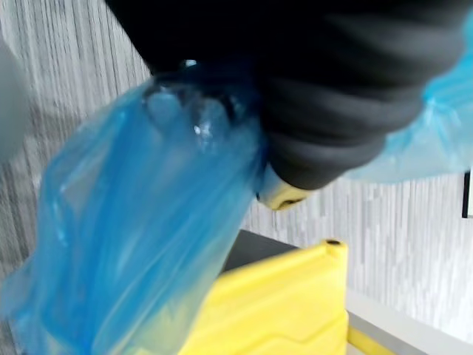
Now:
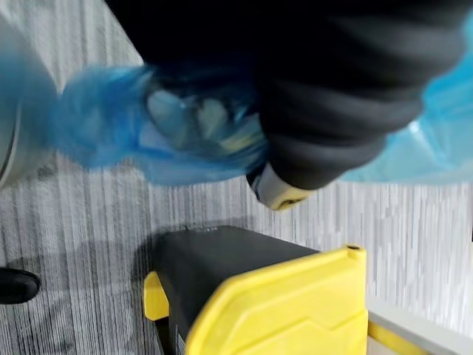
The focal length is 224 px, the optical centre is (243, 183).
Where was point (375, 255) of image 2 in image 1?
[363, 237]
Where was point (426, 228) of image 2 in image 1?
[415, 206]
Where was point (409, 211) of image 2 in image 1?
[398, 190]
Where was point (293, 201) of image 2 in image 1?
on the gripper
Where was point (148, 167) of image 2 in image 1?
moved
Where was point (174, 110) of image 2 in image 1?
moved
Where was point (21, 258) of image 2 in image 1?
out of view
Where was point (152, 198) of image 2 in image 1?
hidden
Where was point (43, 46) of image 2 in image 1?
out of view
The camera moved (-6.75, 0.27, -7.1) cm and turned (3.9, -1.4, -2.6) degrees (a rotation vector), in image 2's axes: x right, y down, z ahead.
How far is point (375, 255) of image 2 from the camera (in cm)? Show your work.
Match in image 1: (363, 237)
Lens distortion: small
Corrected for the turn = (363, 237) rotated by (-3.9, 1.4, 2.6) degrees = (370, 260)
Parallax in x = 370 - 375 = -5 px, too small to triangulate
Depth by eye: about 116.9 cm
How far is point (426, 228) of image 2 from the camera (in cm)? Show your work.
Match in image 1: (415, 206)
Lens distortion: small
Corrected for the turn = (415, 206) rotated by (-3.9, 1.4, 2.6) degrees = (424, 230)
Parallax in x = 424 - 426 = -2 px, too small to triangulate
Depth by eye: about 148.4 cm
